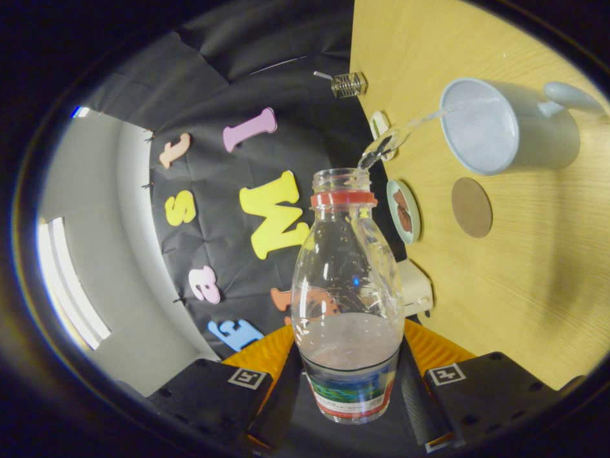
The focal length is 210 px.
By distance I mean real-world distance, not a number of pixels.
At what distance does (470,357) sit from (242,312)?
1164 mm

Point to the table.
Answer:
(539, 287)

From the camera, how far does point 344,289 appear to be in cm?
8.2

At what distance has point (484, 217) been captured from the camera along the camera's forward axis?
0.665ft

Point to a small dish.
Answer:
(403, 210)

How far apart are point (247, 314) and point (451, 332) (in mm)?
973

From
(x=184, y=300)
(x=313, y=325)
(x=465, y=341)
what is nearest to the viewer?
(x=313, y=325)

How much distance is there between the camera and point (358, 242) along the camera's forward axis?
0.286 ft

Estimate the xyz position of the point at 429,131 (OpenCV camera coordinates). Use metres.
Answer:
(0.204, -0.202, 0.284)

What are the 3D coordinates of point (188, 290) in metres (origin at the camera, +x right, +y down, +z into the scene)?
(-0.772, 0.427, 1.156)

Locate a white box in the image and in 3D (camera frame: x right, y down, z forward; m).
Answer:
[416, 287], at (0.288, 0.179, 0.476)

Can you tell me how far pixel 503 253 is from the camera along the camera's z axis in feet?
0.56

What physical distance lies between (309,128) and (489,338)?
3.167 feet

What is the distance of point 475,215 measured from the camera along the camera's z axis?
0.740 feet

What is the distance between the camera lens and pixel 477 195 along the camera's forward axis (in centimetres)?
20.4

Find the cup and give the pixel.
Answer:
[501,127]

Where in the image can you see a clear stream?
[399, 130]

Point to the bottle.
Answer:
[347,287]

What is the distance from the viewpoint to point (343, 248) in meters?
0.09

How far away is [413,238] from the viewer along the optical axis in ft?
1.62

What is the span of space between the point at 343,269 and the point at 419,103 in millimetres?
370

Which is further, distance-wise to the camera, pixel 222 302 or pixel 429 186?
pixel 222 302
